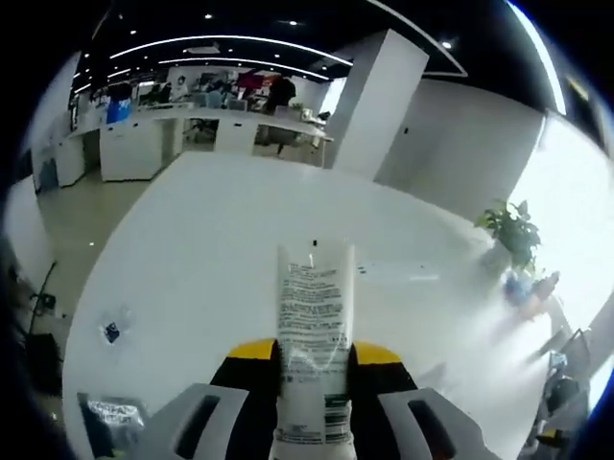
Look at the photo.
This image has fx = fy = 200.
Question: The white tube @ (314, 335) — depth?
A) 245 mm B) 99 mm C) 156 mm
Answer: B

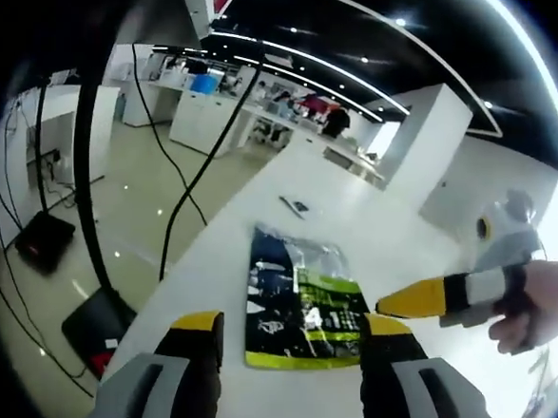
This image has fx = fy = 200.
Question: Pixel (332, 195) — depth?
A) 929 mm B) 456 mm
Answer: B

